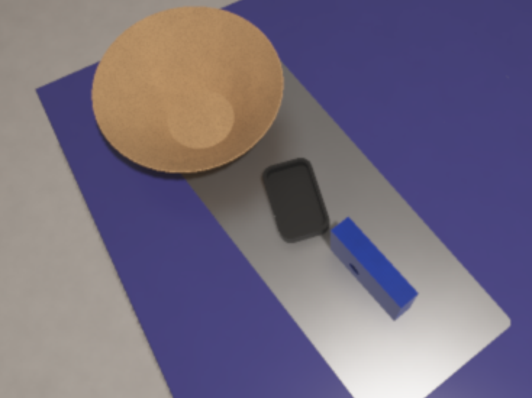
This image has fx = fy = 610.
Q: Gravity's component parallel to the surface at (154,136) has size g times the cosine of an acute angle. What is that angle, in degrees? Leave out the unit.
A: 42
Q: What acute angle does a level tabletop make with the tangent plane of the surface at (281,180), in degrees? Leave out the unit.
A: 1
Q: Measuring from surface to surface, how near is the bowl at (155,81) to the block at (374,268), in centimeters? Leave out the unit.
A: 13.7
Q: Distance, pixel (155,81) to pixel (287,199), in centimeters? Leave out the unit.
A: 23.7
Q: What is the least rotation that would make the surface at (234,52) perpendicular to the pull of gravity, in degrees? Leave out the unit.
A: 48
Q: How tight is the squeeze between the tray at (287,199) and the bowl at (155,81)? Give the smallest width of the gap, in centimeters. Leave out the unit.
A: 4.6
